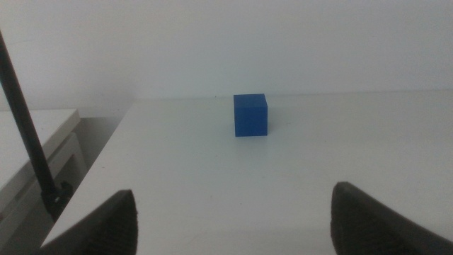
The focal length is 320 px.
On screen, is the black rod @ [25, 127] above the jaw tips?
yes

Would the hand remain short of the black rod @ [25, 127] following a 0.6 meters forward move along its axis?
no

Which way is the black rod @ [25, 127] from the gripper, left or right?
left

